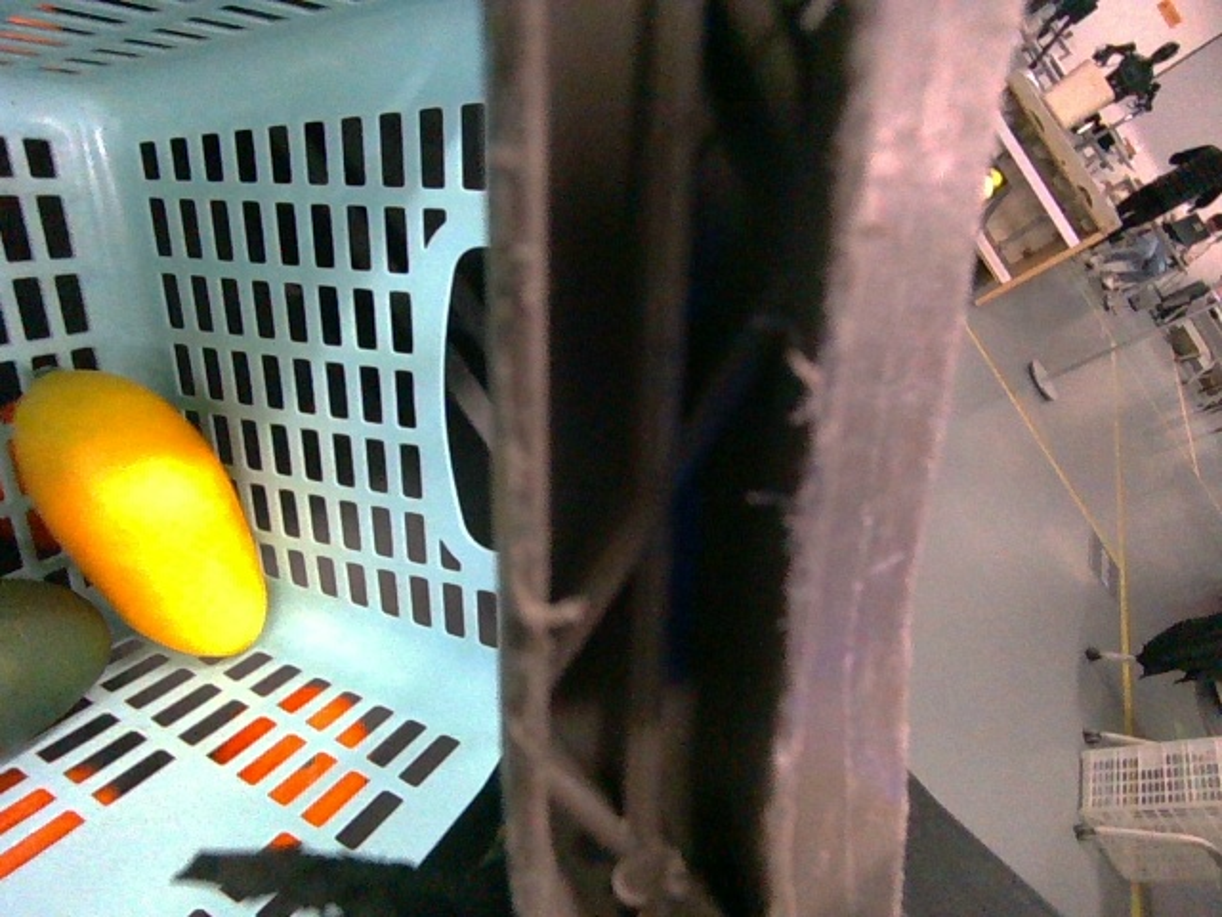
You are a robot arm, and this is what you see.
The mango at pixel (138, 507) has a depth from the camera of 26.0 cm.
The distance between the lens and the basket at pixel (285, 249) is 26.1 cm.
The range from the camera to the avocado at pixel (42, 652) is 25.1 cm.
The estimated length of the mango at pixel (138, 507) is 12.2 cm.
